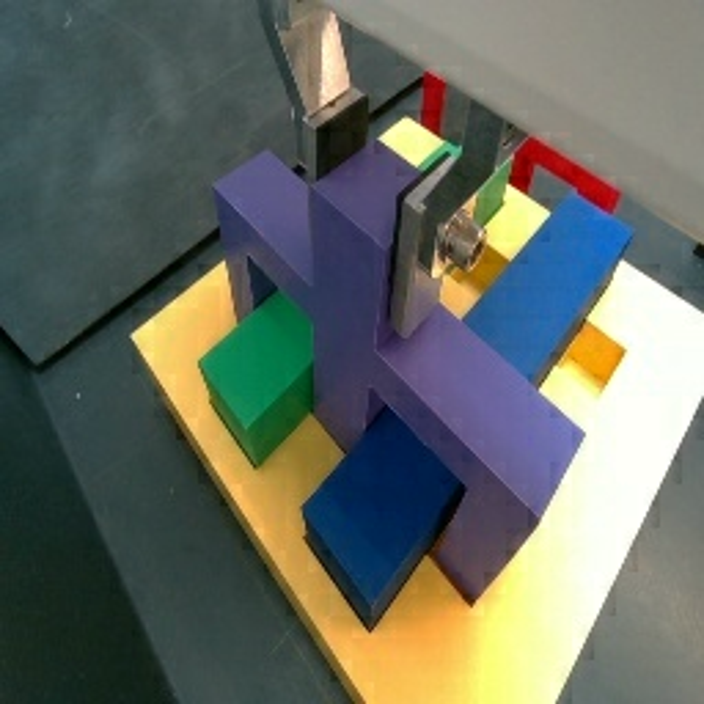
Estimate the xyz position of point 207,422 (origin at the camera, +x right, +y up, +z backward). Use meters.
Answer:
(-0.067, -0.025, -0.211)

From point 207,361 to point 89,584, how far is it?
4.00 inches

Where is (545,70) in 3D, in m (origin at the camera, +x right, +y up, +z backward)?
(0.030, 0.031, -0.062)

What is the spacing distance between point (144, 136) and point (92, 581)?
0.234m

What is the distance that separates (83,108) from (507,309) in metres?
0.299

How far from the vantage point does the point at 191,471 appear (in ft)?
0.843

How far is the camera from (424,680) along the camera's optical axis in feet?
0.514

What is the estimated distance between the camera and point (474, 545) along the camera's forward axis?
15.0 centimetres

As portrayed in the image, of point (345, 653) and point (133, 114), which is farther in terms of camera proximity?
point (133, 114)

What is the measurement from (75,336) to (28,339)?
0.028 metres

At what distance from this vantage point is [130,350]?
302 mm

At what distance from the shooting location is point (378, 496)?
0.528 ft

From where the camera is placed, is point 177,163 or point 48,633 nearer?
point 48,633

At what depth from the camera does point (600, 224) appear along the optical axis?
22.7 centimetres

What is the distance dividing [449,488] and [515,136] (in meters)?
0.099

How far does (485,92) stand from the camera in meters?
0.072

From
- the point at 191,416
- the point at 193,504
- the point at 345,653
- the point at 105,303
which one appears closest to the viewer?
the point at 345,653

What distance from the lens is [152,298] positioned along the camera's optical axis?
1.065ft

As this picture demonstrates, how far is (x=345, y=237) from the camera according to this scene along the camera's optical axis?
13.1 cm

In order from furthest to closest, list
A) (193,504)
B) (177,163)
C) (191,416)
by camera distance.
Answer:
(177,163) → (193,504) → (191,416)

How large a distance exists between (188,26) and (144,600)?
1.009ft

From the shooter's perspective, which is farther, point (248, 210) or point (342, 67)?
point (248, 210)

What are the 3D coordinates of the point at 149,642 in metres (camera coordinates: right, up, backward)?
(-0.097, -0.108, -0.214)
